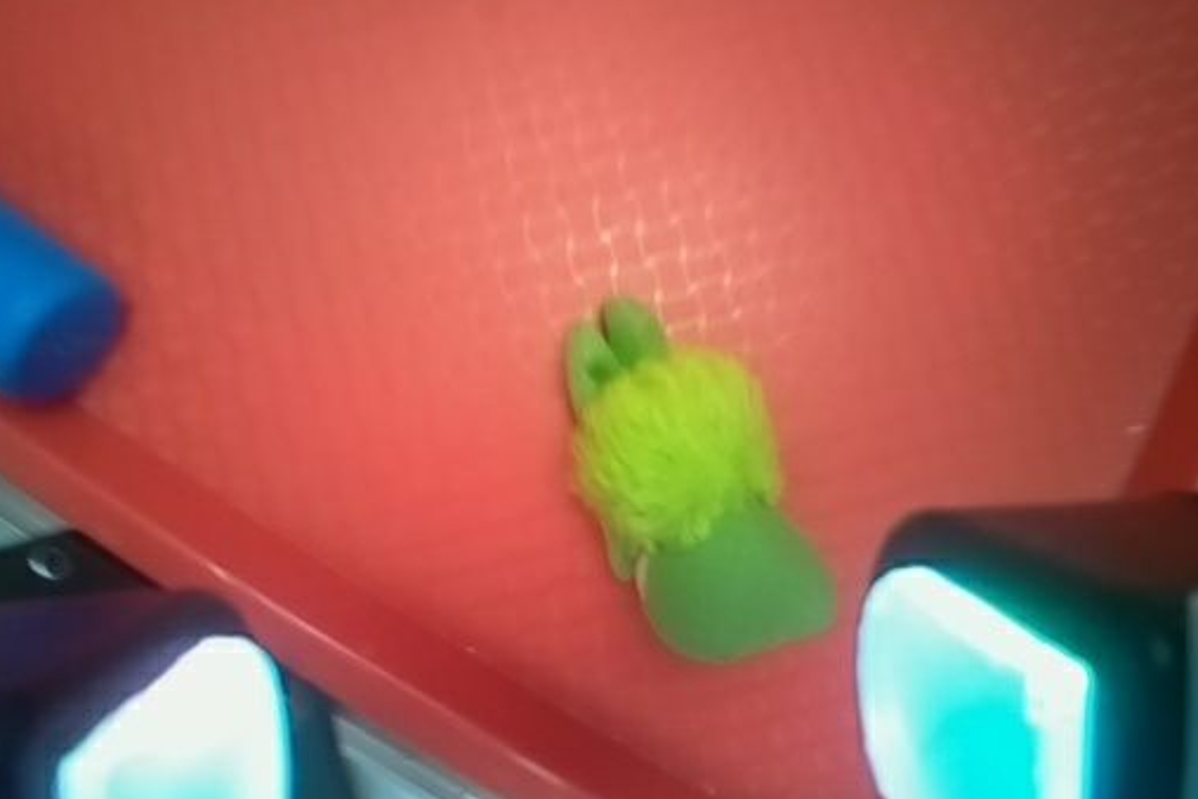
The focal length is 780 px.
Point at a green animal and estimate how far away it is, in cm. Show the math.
Pixel: (675, 456)
Edge pixels: (616, 301), (751, 653)
Size in the image = sqrt((751 - 616)**2 + (653 - 301)**2) = 377 px
Actual size ~ 7.7 cm
Depth = focal length * actual size / size in the image = 780 * 7.7 / 377 = 15.9 cm
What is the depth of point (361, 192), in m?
0.184
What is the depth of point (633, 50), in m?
0.189
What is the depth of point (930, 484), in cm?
18.1
